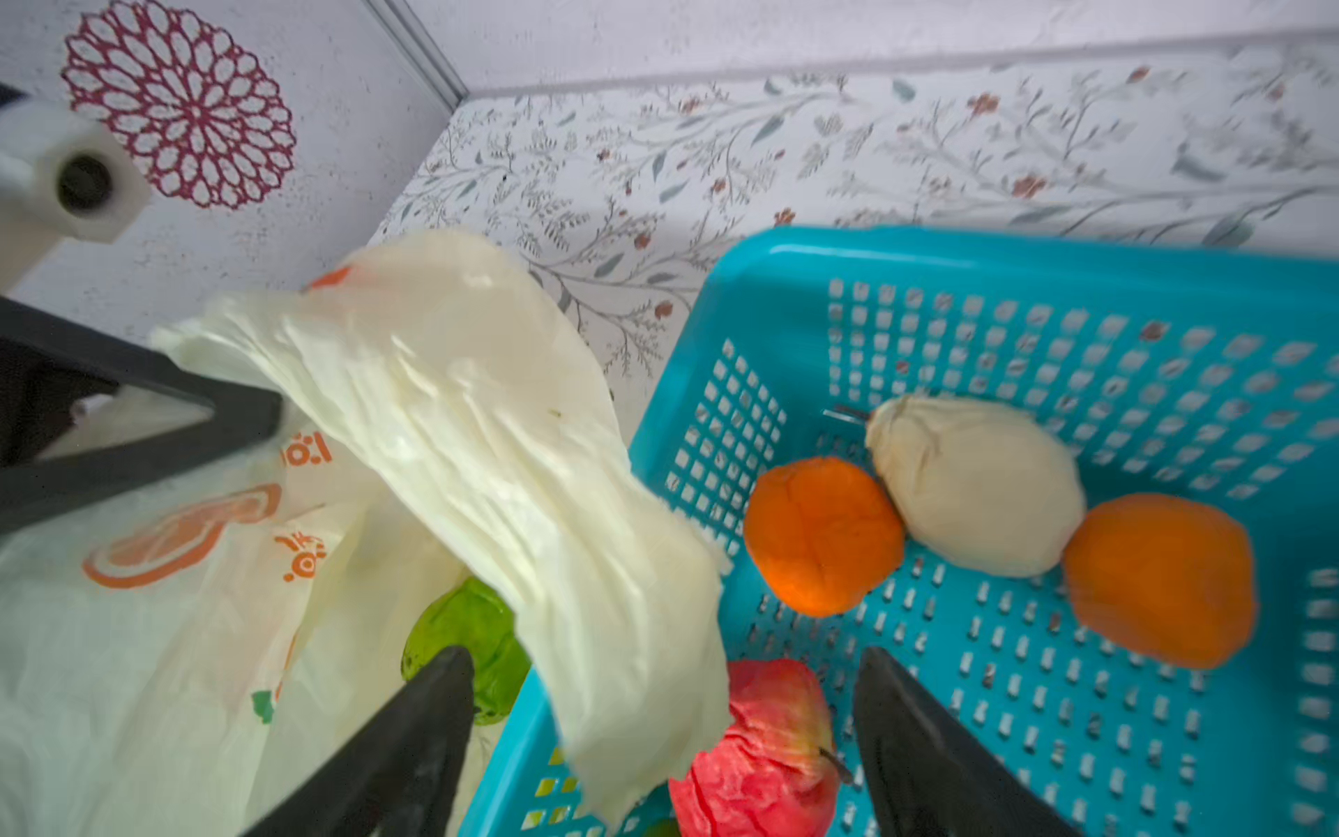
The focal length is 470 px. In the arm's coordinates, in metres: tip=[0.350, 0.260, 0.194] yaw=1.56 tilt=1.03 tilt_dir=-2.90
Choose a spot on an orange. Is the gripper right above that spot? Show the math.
Orange: pixel (825, 536)
Going straight down, the gripper lands at: (771, 678)
Gap right in the picture ≈ 0.029 m
Gap up in the picture ≈ 0.050 m
Picture right, in the arm's axes = (cos(yaw), sin(yaw)) = (cos(1.56), sin(1.56)) = (0.011, 1.000)
Picture up, in the arm's axes = (-sin(yaw), cos(yaw)) = (-1.000, 0.011)
Move = gap right * picture right + gap up * picture up = 0.029 * (0.011, 1.000) + 0.050 * (-1.000, 0.011) = (-0.050, 0.030) m
New position = tip + move = (0.350, 0.260) + (-0.050, 0.030) = (0.300, 0.290) m
Length of the move = sqrt((-0.050)^2 + 0.030^2) = 0.058 m
Lined up (within 0.02 m)? 0.058 >= 0.02, so no
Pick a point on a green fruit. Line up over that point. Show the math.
Green fruit: pixel (471, 620)
Going straight down, the gripper lands at: (771, 678)
Gap right in the picture ≈ -0.153 m
Gap up in the picture ≈ 0.027 m
Picture right, in the arm's axes = (cos(yaw), sin(yaw)) = (cos(1.56), sin(1.56)) = (0.011, 1.000)
Picture up, in the arm's axes = (-sin(yaw), cos(yaw)) = (-1.000, 0.011)
Move = gap right * picture right + gap up * picture up = -0.153 * (0.011, 1.000) + 0.027 * (-1.000, 0.011) = (-0.029, -0.153) m
New position = tip + move = (0.350, 0.260) + (-0.029, -0.153) = (0.321, 0.107) m
Length of the move = sqrt((-0.029)^2 + (-0.153)^2) = 0.156 m
Lined up already (within 0.02 m)? 0.156 >= 0.02, so no
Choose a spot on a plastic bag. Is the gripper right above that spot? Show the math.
Plastic bag: pixel (429, 413)
Going straight down, the gripper lands at: (771, 678)
Gap right in the picture ≈ -0.047 m
Gap up in the picture ≈ 0.052 m
Picture right, in the arm's axes = (cos(yaw), sin(yaw)) = (cos(1.56), sin(1.56)) = (0.011, 1.000)
Picture up, in the arm's axes = (-sin(yaw), cos(yaw)) = (-1.000, 0.011)
Move = gap right * picture right + gap up * picture up = -0.047 * (0.011, 1.000) + 0.052 * (-1.000, 0.011) = (-0.053, -0.046) m
New position = tip + move = (0.350, 0.260) + (-0.053, -0.046) = (0.297, 0.214) m
Length of the move = sqrt((-0.053)^2 + (-0.046)^2) = 0.070 m
Lined up (within 0.02 m)? 0.070 >= 0.02, so no
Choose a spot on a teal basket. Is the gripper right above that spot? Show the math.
Teal basket: pixel (1169, 356)
Going straight down, the gripper lands at: (771, 678)
Gap right in the picture ≈ 0.153 m
Gap up in the picture ≈ 0.090 m
Picture right, in the arm's axes = (cos(yaw), sin(yaw)) = (cos(1.56), sin(1.56)) = (0.011, 1.000)
Picture up, in the arm's axes = (-sin(yaw), cos(yaw)) = (-1.000, 0.011)
Move = gap right * picture right + gap up * picture up = 0.153 * (0.011, 1.000) + 0.090 * (-1.000, 0.011) = (-0.088, 0.154) m
New position = tip + move = (0.350, 0.260) + (-0.088, 0.154) = (0.262, 0.414) m
Length of the move = sqrt((-0.088)^2 + 0.154^2) = 0.177 m
Lined up (within 0.02 m)? 0.177 >= 0.02, so no
